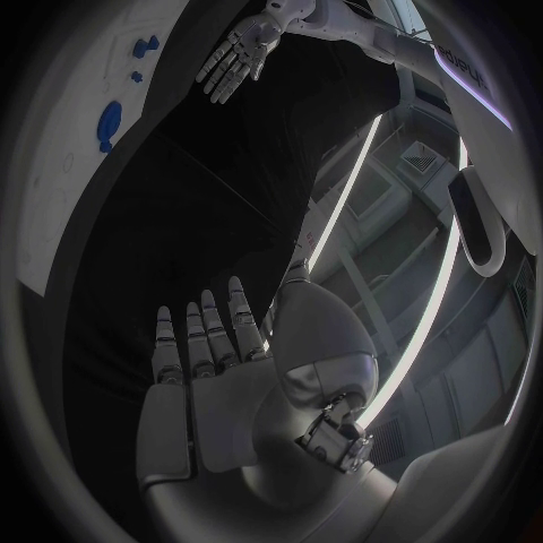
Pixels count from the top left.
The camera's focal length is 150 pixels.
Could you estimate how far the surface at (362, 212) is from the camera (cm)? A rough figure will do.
~194 cm.

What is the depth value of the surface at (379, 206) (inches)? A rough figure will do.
~68 in.

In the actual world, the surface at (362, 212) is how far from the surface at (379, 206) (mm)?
~273 mm.

